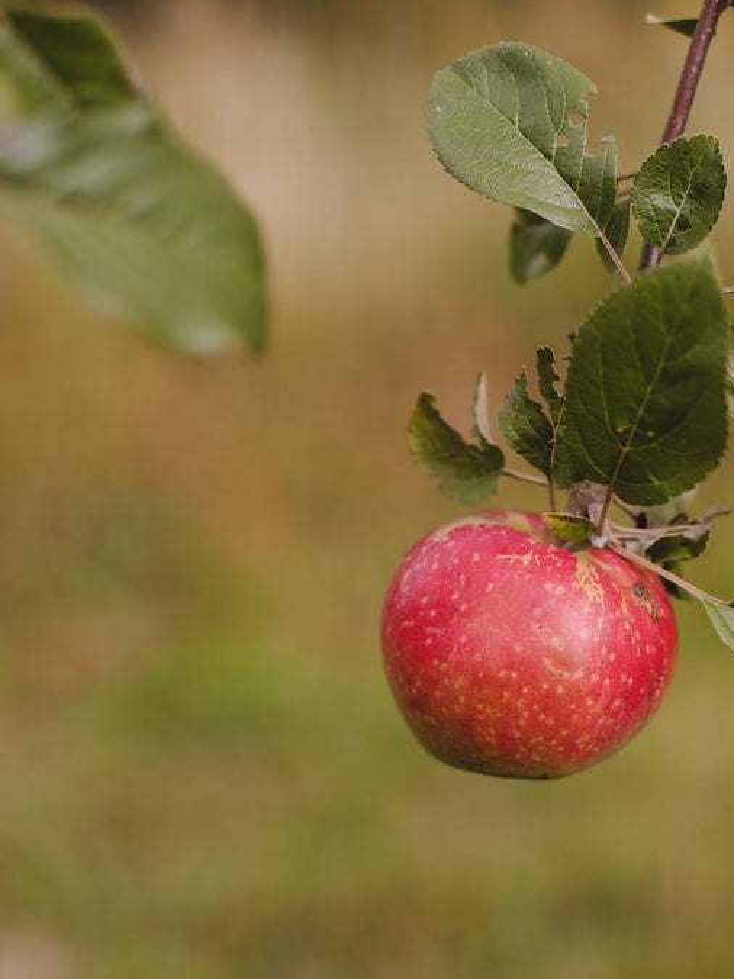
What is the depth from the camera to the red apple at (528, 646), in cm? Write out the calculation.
Edges: (379, 640), (676, 640)
True size parallel to the image plane ≈ 6.5 cm
Size in pixels = 676 − 379 = 297 px
Focal length ≈ 3970 px
Distance from the camera = focal length × true size / size in pixels = 3970 × 6.5 / 297 = 86.9 cm
